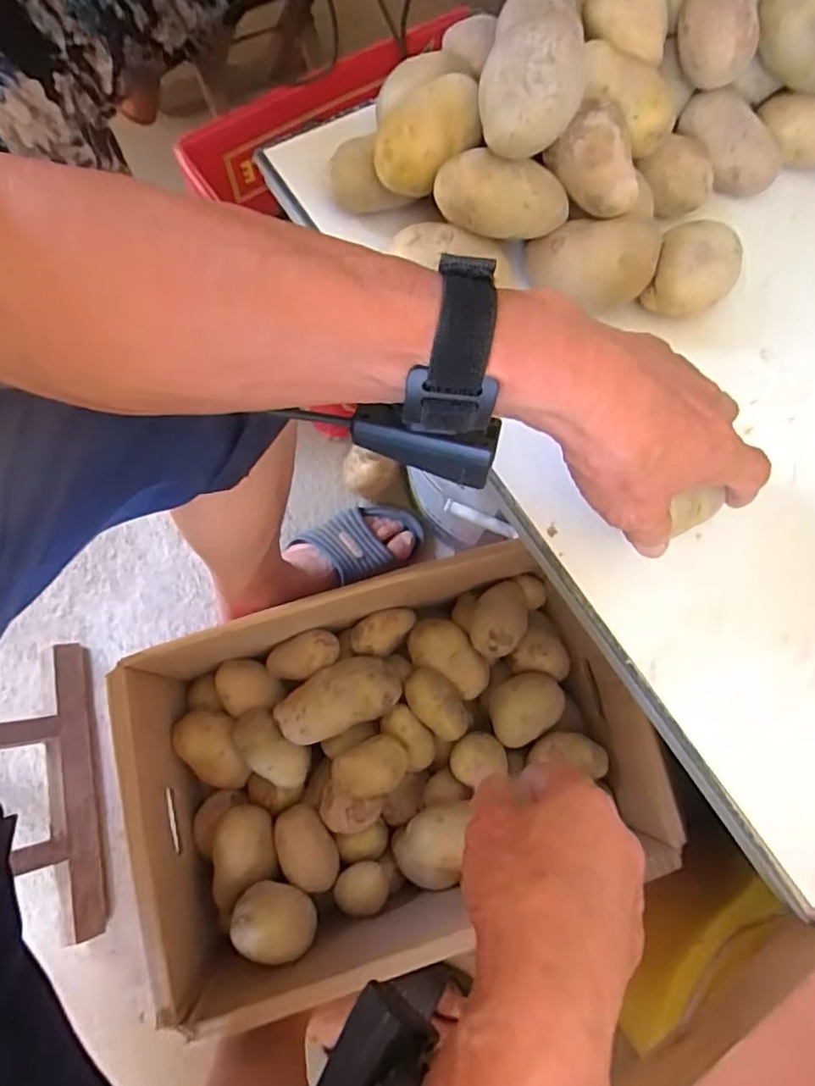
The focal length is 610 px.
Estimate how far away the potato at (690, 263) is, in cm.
40.4
